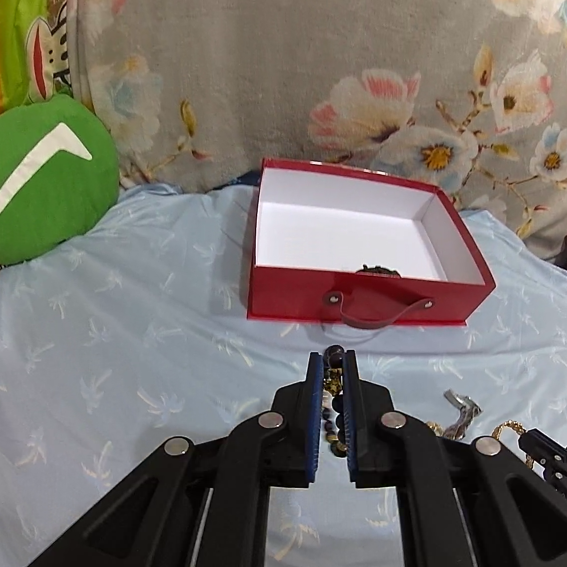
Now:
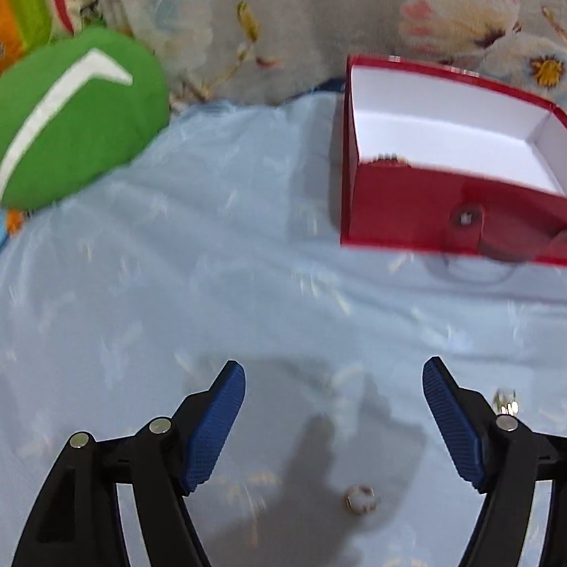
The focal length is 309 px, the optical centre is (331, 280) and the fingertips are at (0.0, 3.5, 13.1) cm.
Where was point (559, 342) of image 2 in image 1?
[413, 383]
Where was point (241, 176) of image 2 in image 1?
[176, 258]
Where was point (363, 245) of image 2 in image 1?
[262, 318]
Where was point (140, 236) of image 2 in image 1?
[101, 301]
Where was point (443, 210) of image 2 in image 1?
[318, 295]
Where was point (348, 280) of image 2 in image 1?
[250, 343]
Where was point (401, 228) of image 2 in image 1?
[289, 306]
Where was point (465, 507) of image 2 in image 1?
[337, 493]
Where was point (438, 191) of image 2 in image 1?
[310, 283]
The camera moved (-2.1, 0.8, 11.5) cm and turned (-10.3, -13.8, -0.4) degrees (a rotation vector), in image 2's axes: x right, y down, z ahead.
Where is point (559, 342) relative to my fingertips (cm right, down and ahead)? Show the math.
Same point in image 1: (413, 383)
Lens distortion: too large to triangulate
Estimated depth ≈ 21.2 cm
Right of the camera ≈ 19.9 cm
Down from the camera ≈ 5.4 cm
Offset = (right, down, depth) - fingertips = (19.9, 5.4, 21.2) - (0.0, 3.5, 13.1) = (19.9, 1.9, 8.1) cm
Is that point where the fingertips would close? no
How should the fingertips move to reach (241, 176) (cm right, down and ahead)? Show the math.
Same point in image 1: (176, 258)
Lens distortion: too large to triangulate
Estimated depth ≈ 32.2 cm
Right of the camera ≈ -10.1 cm
Down from the camera ≈ -11.6 cm
Offset = (right, down, depth) - fingertips = (-10.1, -11.6, 32.2) - (0.0, 3.5, 13.1) = (-10.1, -15.1, 19.1) cm
Is that point where the fingertips would close? no
